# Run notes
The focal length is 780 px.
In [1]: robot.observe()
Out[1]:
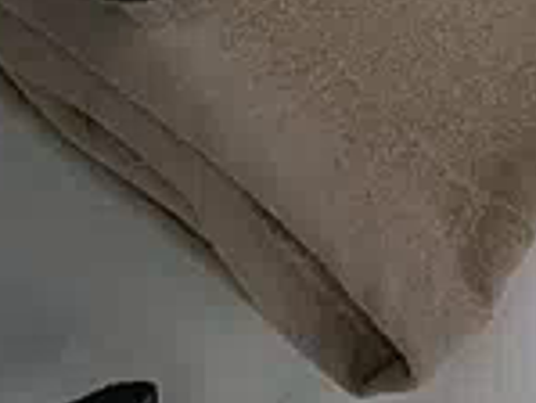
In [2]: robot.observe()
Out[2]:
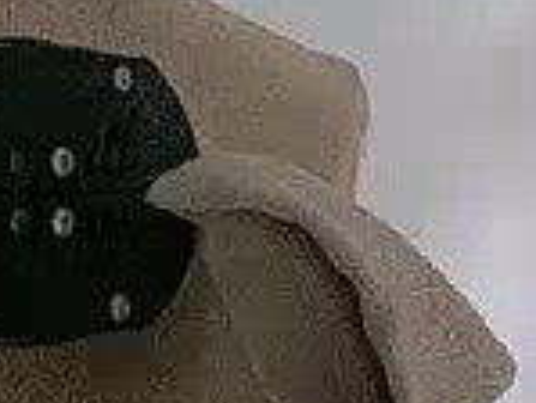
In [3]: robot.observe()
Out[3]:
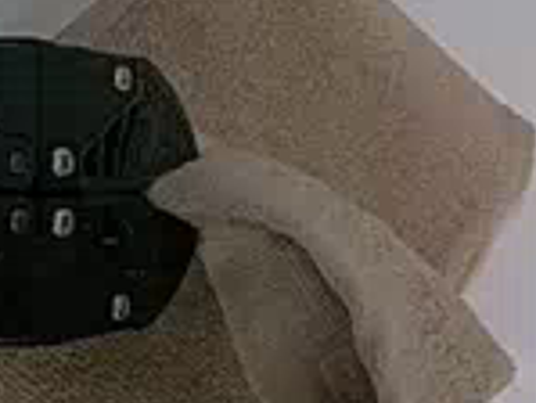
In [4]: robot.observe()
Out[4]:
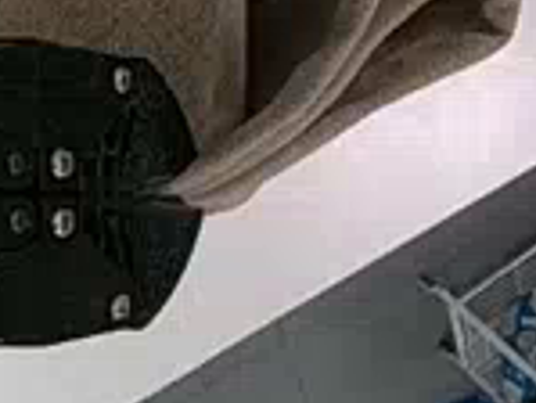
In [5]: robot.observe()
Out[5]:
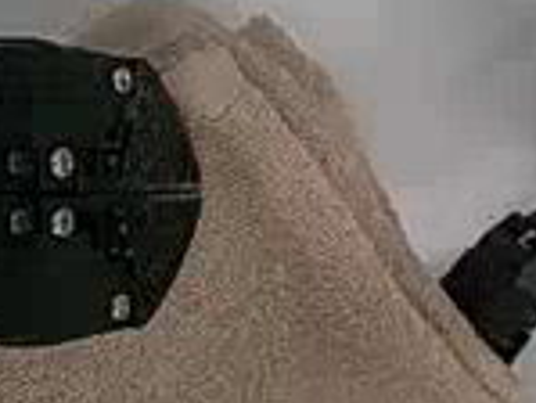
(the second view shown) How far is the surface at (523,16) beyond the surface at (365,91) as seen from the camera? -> My estimate is 144 mm.
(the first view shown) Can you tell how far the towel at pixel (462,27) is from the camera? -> Roughly 248 mm.
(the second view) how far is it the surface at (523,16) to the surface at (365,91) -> Close to 209 mm.
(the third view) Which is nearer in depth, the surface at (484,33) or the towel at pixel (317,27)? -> The towel at pixel (317,27), I think.
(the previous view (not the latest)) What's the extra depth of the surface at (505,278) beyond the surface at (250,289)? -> Around 1424 mm, I think.
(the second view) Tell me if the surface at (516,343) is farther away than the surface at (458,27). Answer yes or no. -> no
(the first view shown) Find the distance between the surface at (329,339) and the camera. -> Around 212 mm.
